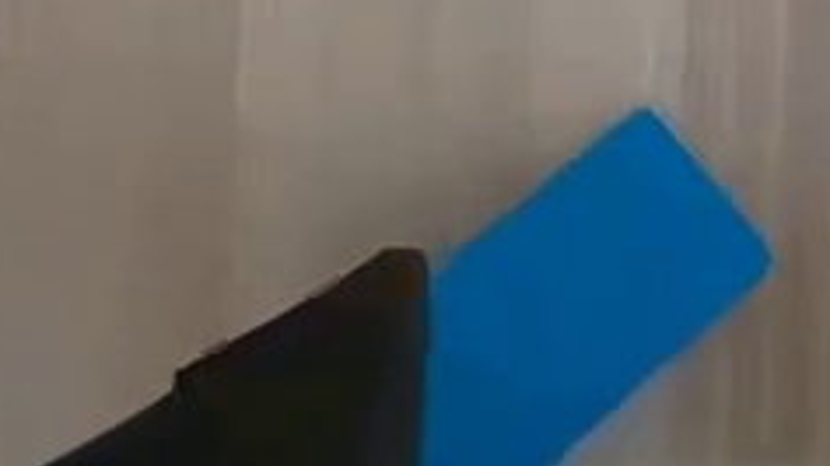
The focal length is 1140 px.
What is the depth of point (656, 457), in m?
0.163
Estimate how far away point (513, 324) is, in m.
0.152
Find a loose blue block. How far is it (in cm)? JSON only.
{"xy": [565, 327], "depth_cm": 15.4}
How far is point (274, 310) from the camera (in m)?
0.171
